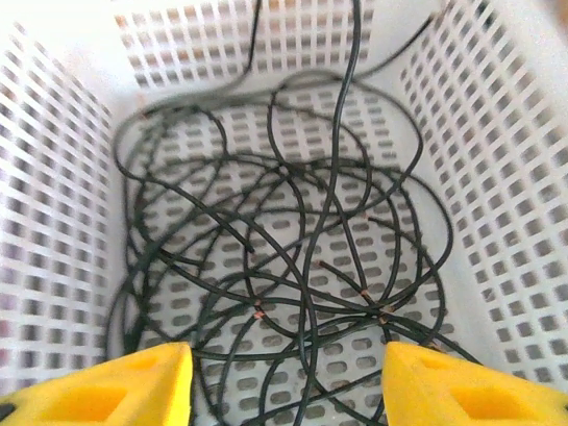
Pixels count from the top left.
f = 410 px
Is the white basket at (33, 245) in front of the point at (480, 315), as seen from the camera?

Yep.

Q: distance between the point at (495, 142) and the point at (246, 118)? Give it in cm. Tell me briefly.

It's about 15.4 cm.

What's the spatial distance between the white basket at (33, 245) and the point at (493, 277)? Give it in cm. Tell me briefly.

Roughly 22.1 cm.

Depth order question: does the point at (495, 142) come after the point at (392, 21) going away from the camera?

Nope.

Can you tell how far the point at (493, 277) is from the camera? Give it in cm. Tell me briefly.

The point at (493, 277) sits about 21.1 cm away.

Would you say the point at (449, 211) lies more than 10 cm from where the camera is?

Yep.

